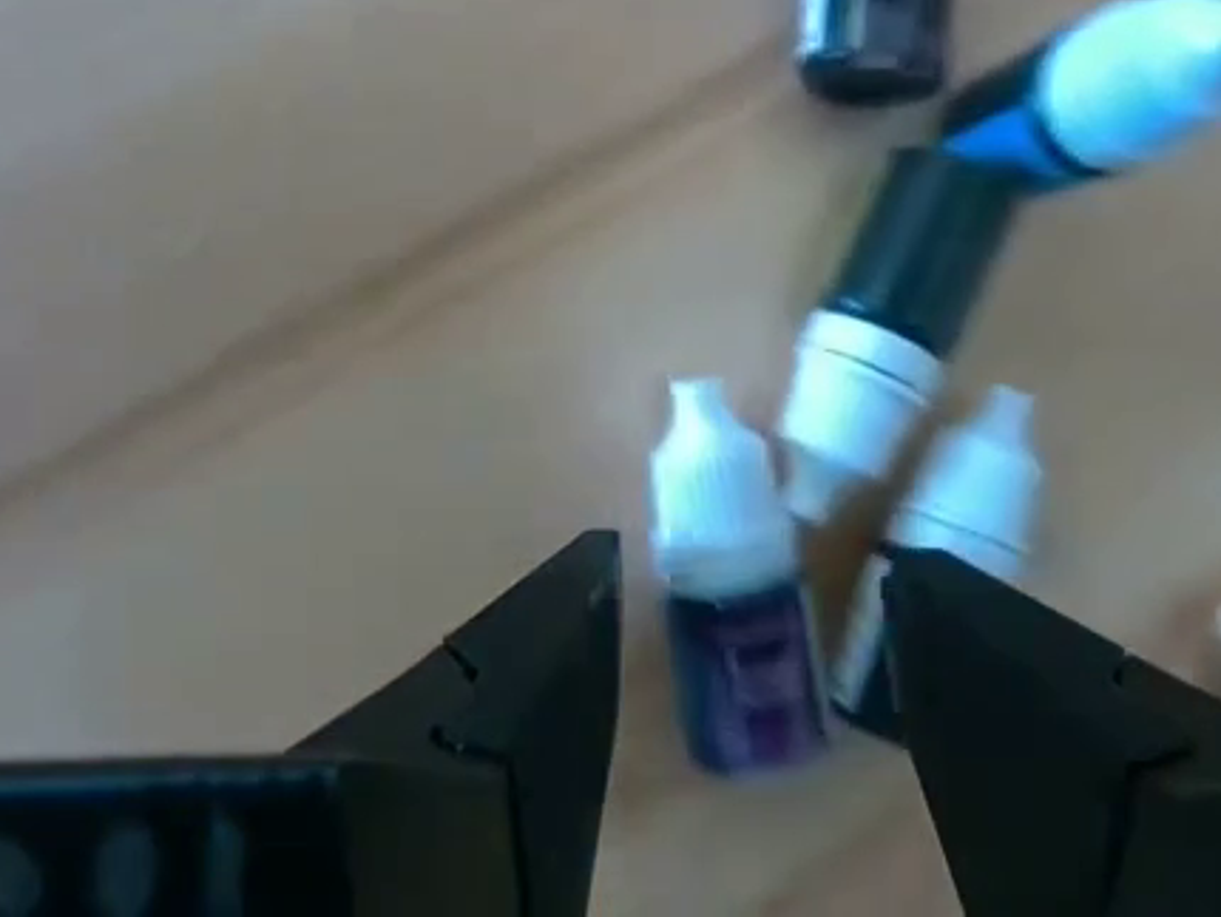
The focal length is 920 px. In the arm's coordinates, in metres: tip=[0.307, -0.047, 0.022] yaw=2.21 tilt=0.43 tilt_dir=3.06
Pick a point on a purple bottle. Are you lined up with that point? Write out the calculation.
Purple bottle: pixel (731, 614)
Spot straight below the gripper: (762, 574)
Offset right in the image ≈ -0.004 m
Offset up in the image ≈ -0.004 m
Image right, in the arm's axes = (cos(yaw), sin(yaw)) = (cos(2.21), sin(2.21)) = (-0.597, 0.803)
Image up, in the arm's axes = (-sin(yaw), cos(yaw)) = (-0.803, -0.597)
Move = offset right · image right + offset up · image up = -0.004 · (-0.597, 0.803) + (-0.004) · (-0.803, -0.597) = (0.006, -0.001) m
Goal = tip + move = (0.307, -0.047) + (0.006, -0.001) = (0.313, -0.048) m
Length of the move = √(0.006² + (-0.001)²) = 0.006 m
Lined up (within 0.02 m)? 0.006 < 0.02, so yes
